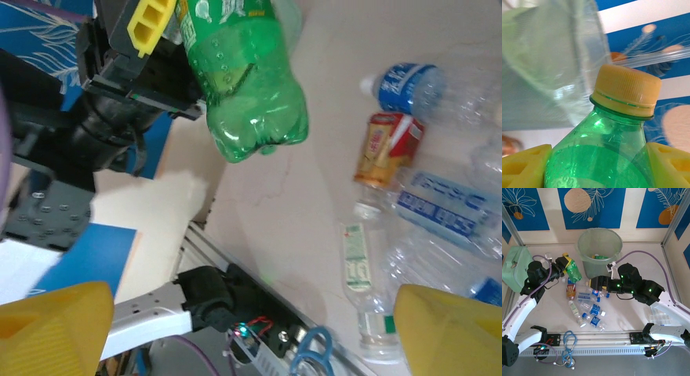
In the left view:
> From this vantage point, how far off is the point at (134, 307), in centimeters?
41.4
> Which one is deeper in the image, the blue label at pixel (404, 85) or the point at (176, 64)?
blue label at pixel (404, 85)
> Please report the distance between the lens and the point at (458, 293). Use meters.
0.263
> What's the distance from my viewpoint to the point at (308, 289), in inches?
18.3
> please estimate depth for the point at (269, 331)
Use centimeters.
49.0
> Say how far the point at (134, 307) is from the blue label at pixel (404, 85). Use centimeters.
44.0
